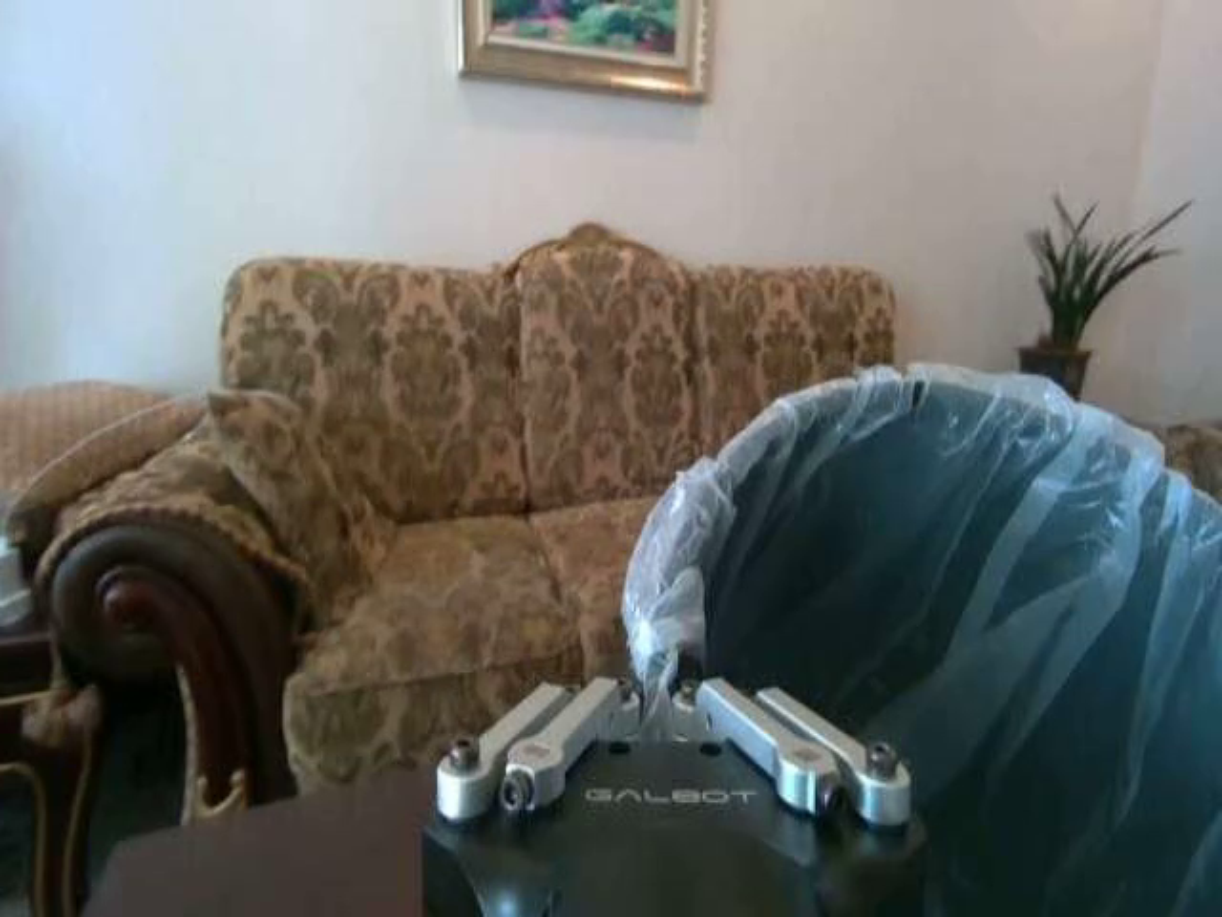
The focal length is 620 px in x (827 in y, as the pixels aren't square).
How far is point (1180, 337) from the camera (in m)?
2.700
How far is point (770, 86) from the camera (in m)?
2.166
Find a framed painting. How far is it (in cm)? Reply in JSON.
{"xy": [625, 46], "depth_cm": 198.3}
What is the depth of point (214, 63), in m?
1.670
